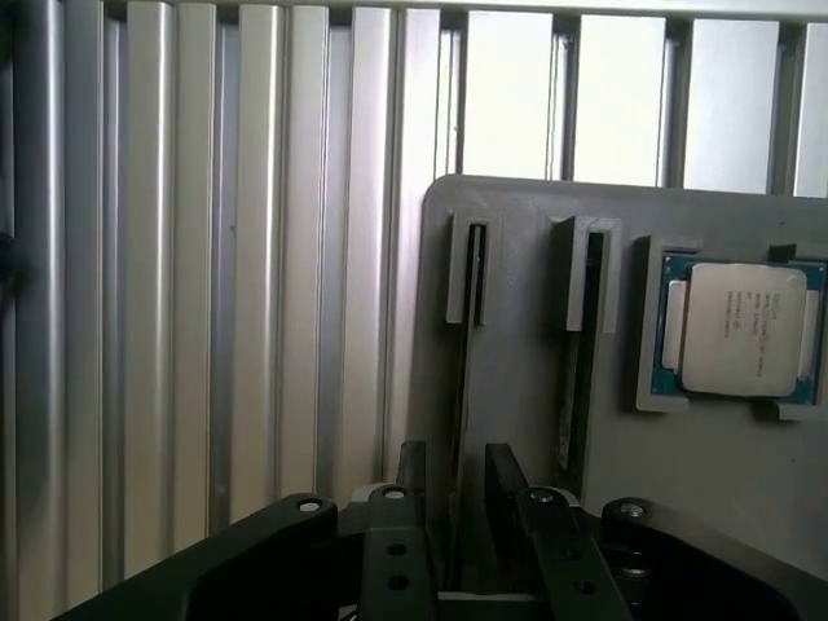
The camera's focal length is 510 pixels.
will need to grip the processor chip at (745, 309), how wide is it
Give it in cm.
4 cm wide.
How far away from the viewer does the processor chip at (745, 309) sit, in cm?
Its depth is about 16 cm.
